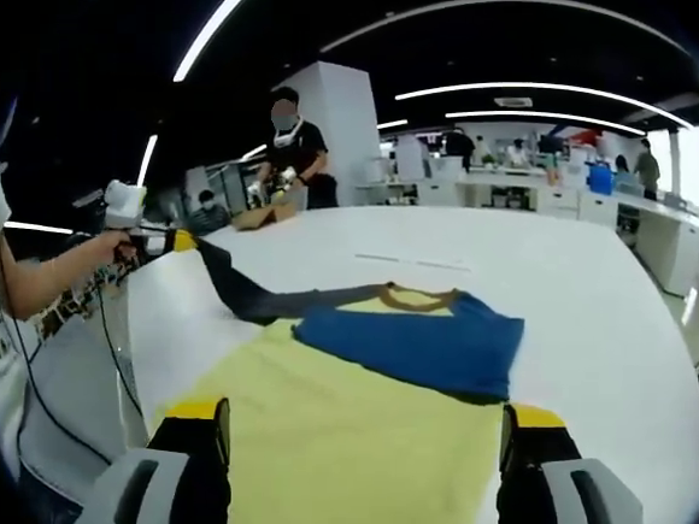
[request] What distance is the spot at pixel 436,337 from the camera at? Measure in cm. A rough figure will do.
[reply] Looking through the camera, the spot at pixel 436,337 is about 29 centimeters away.
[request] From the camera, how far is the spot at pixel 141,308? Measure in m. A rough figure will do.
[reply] The z-distance from the camera to the spot at pixel 141,308 is 0.60 meters.
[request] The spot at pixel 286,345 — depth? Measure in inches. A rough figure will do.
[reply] In this image, the depth of the spot at pixel 286,345 is roughly 13 inches.
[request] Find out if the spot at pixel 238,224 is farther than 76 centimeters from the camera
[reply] Yep
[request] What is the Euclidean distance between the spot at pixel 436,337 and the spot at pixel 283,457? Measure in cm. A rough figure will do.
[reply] Between the spot at pixel 436,337 and the spot at pixel 283,457, the distance is 22 centimeters.
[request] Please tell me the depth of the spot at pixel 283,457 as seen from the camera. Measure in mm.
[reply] In this image, the depth of the spot at pixel 283,457 is roughly 170 millimeters.
